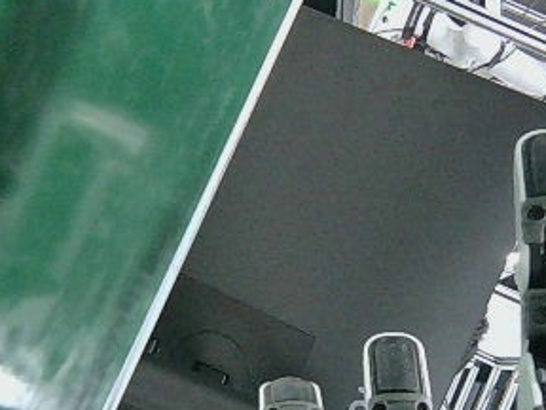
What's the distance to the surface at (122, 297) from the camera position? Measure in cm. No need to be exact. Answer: 21 cm, roughly.
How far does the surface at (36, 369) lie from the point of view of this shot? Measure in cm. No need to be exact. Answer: Depth: 16 cm.
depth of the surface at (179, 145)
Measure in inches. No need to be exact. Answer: Maybe 8 in.
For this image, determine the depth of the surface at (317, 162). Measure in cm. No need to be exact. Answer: About 60 cm from the camera.
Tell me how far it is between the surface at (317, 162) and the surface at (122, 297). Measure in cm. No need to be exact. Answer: They're about 41 cm apart.
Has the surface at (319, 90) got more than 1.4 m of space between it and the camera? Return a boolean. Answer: False
